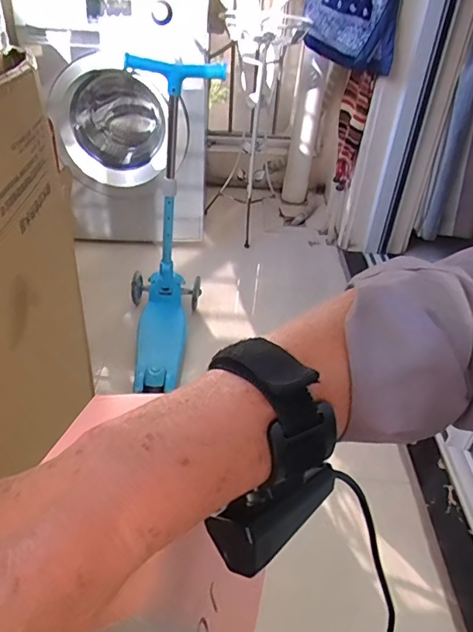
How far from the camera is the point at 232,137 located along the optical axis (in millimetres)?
2127

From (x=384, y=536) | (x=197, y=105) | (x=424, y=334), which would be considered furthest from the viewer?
(x=197, y=105)

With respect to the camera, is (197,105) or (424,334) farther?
(197,105)

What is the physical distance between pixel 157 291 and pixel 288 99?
1.257m

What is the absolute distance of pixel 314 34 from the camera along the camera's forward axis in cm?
163.7

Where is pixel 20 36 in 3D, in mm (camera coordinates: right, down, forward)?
(-648, -835, 1449)

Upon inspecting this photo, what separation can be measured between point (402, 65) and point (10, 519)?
1.572 m

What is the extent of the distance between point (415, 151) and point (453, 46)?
0.285 meters

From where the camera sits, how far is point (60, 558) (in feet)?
0.536

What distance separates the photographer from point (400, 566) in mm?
934

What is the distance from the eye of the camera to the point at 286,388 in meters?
0.203

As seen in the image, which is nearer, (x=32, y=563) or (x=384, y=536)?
(x=32, y=563)

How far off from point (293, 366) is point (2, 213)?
380mm

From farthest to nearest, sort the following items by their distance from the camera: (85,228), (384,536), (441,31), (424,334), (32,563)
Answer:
(85,228) > (441,31) > (384,536) > (424,334) > (32,563)

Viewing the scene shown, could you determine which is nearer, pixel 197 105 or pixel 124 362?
pixel 197 105

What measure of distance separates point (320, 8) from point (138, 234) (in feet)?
3.160

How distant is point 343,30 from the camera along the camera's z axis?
1536 millimetres

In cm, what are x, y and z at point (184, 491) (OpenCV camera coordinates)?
(-2.0, 6.6, 18.2)

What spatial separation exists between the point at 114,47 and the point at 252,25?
2.597ft

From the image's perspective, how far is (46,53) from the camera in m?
1.468

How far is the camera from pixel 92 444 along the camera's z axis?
193 millimetres

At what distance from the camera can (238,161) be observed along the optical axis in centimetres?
189.5

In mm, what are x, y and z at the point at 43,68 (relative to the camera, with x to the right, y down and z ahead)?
(-605, -771, 1511)
